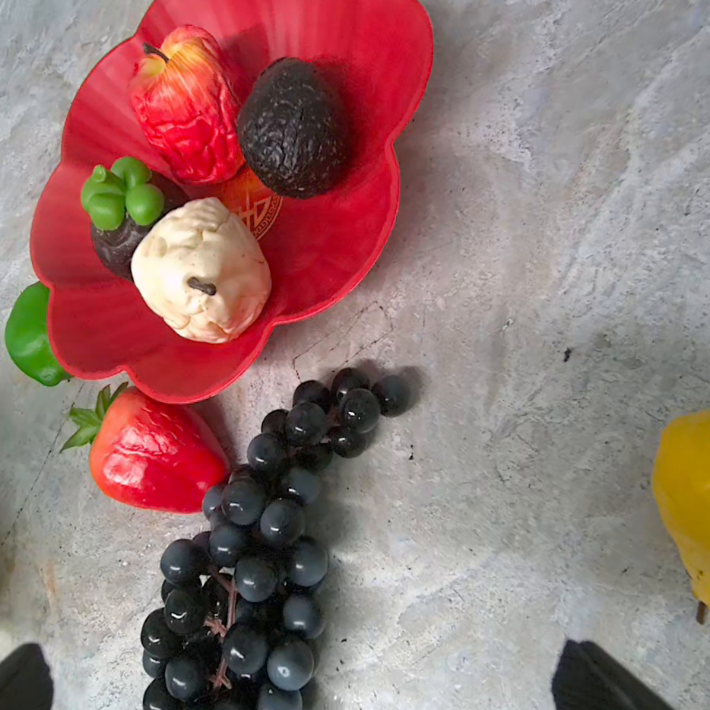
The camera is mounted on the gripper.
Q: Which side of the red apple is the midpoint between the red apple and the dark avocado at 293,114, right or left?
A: right
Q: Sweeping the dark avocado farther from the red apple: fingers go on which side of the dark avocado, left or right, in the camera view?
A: left
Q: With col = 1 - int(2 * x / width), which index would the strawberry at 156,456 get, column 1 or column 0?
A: column 1
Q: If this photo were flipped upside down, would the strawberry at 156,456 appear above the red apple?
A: yes
